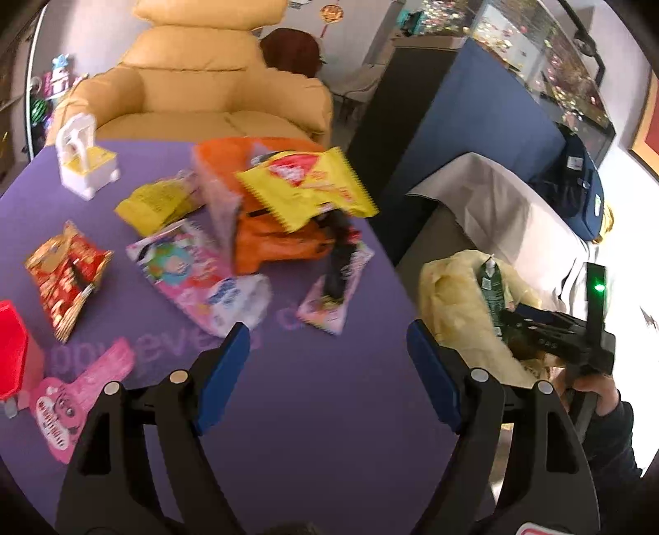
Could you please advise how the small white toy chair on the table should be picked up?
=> Grip it gently by its upright back and lift it slowly so it doesn't tip or break.
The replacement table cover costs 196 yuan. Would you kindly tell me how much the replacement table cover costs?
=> 196 yuan
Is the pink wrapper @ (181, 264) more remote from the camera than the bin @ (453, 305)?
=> No.
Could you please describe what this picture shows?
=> A gripper's two dark jaws with blue pads reach over a purple-covered table scattered with colourful snack packets and wrappers, while a person on the right holds another gripper device near a bag-lined container and a tan armchair stands behind.
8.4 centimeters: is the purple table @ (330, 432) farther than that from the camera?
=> Yes.
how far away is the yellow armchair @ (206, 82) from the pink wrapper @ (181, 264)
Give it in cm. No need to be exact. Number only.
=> 83
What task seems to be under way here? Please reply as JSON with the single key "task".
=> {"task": "clearing wrappers and packets from the table into a bag-lined container"}
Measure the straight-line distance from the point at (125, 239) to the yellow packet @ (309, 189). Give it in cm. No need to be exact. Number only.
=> 17
